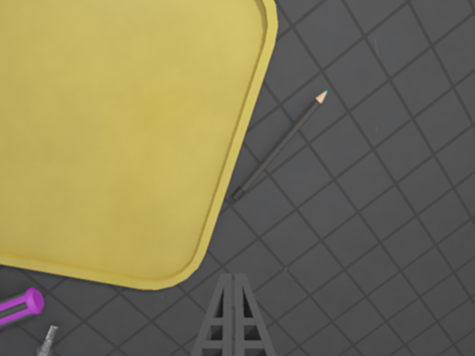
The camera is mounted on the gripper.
remaining TCP advance to the tray at (95, 113) (meters): 0.22
gripper lateral delta to the pencil at (278, 147) (meters): 0.04 to the right
forward gap from fingertips along the approach axis to the screwdriver at (2, 313) (meters): 0.14
the spot at pixel (138, 76) L/R of the jaws: left
the tray at (95, 113) left or right of hand: left
